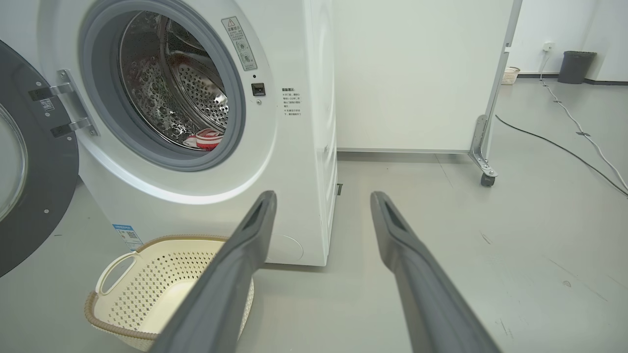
Q1. distance camera pixel (94, 263)
Tell me briefly.
A1. 28.2 inches or so.

Q2. Is pixel (405, 16) nearer the camera than pixel (549, 90) is?
A2. Yes

Q3. Which has the lower depth value, pixel (108, 236) or pixel (476, 129)? Answer in a sentence.
A3. Pixel (108, 236) is closer to the camera.

